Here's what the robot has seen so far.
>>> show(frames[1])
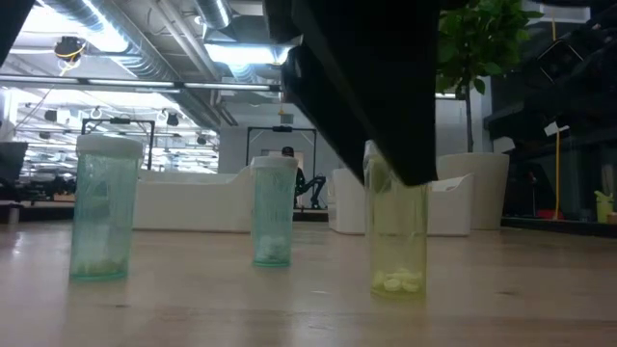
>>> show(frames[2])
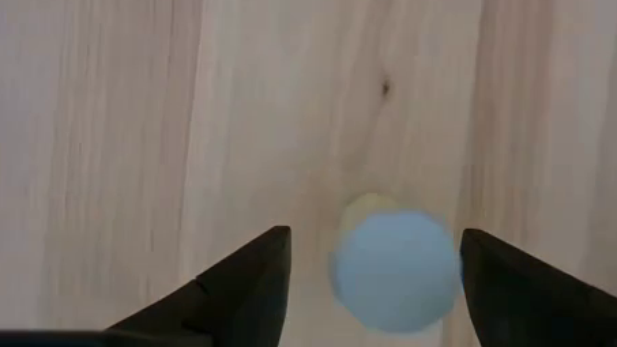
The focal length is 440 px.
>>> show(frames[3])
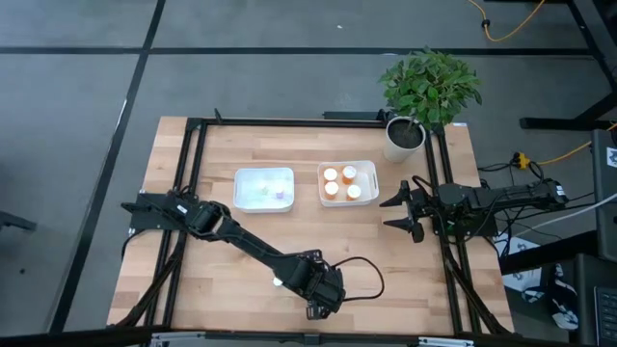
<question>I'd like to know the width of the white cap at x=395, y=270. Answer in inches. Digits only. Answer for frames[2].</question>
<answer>1.1</answer>
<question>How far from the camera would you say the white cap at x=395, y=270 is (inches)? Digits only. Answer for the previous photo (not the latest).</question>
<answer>3.7</answer>
